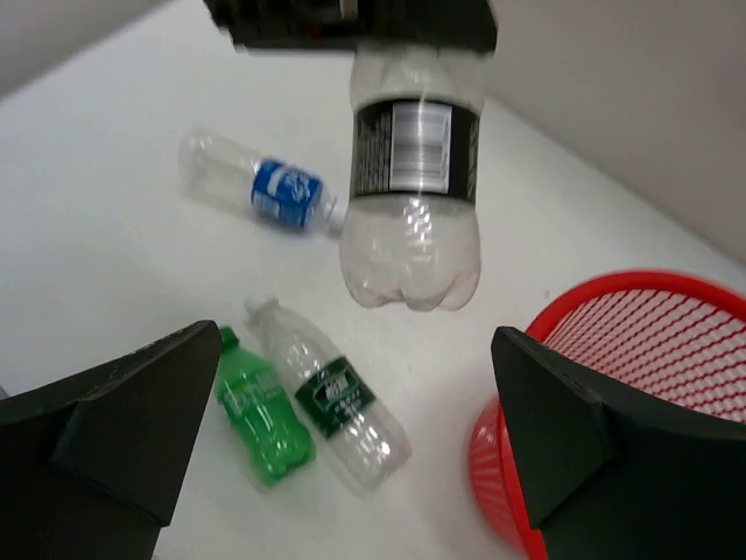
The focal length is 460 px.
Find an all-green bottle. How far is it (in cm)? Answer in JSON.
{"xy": [250, 391], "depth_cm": 43.1}
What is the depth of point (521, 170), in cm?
63.4
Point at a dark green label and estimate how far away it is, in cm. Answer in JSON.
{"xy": [335, 393], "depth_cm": 43.2}
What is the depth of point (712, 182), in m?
0.561
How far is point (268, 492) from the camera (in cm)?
44.9
